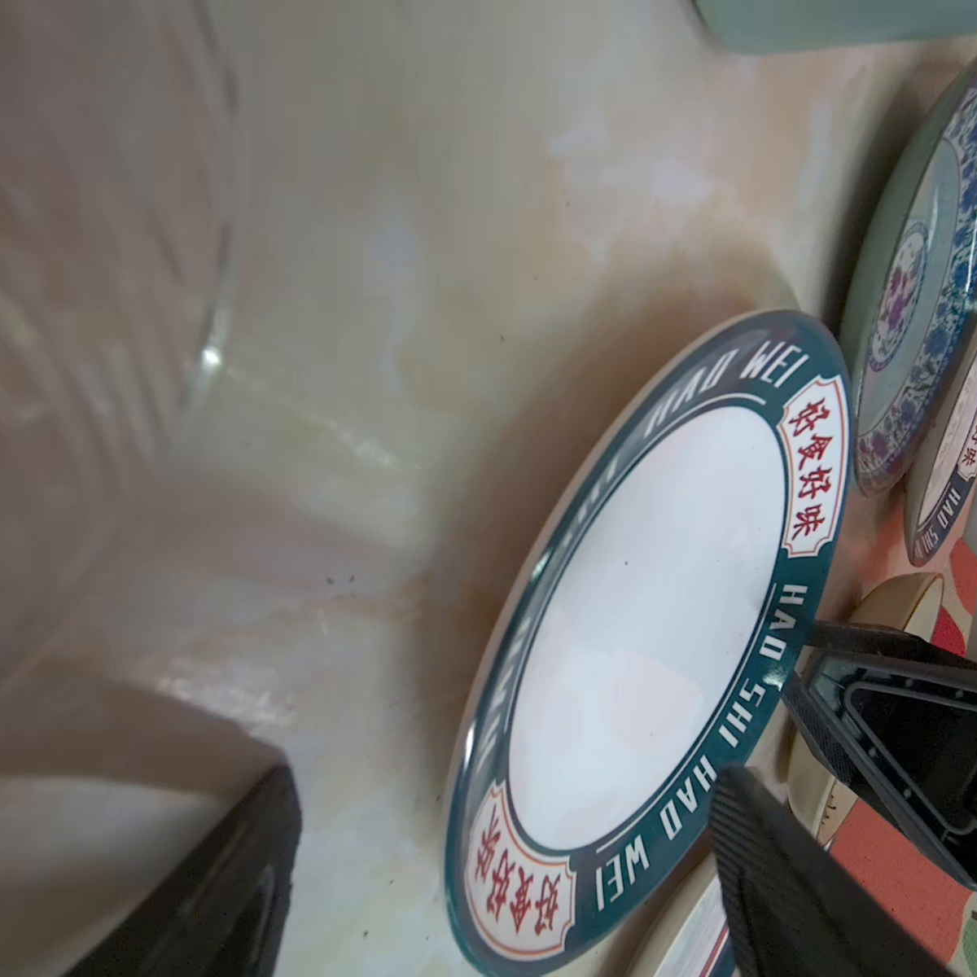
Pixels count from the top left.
what's the forward distance to the lettered plate near (663, 598) from the fingertips along the gripper's pointing direction
Round it.
6 cm
does the gripper need to shift left to line up with the lettered plate near (663, 598)
Answer yes or no.
No
